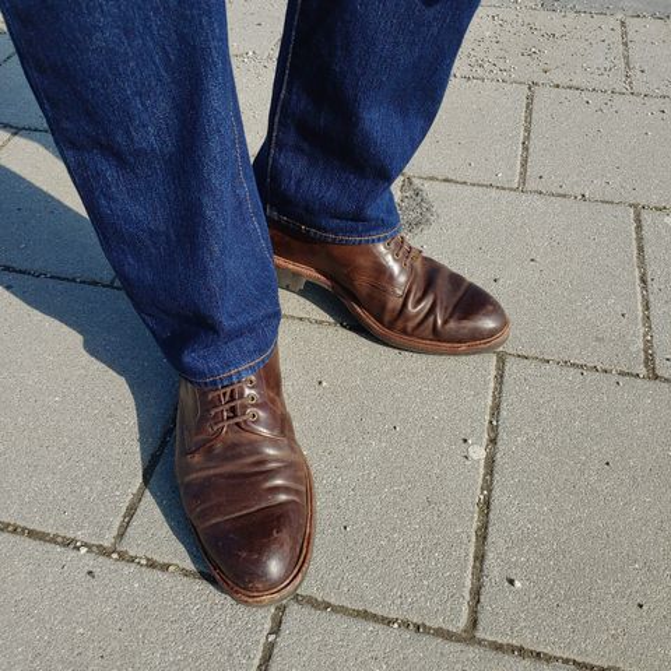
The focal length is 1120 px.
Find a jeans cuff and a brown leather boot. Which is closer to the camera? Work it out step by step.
Jeans cuff: at (337, 236), depth ≈ 105.9 cm
Brown leather boot: at (245, 484), depth ≈ 93.1 cm
Compare the depths: 93.1 < 105.9
Answer: brown leather boot
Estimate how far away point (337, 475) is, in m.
0.991
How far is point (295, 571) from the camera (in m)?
0.901
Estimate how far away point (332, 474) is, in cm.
99.2
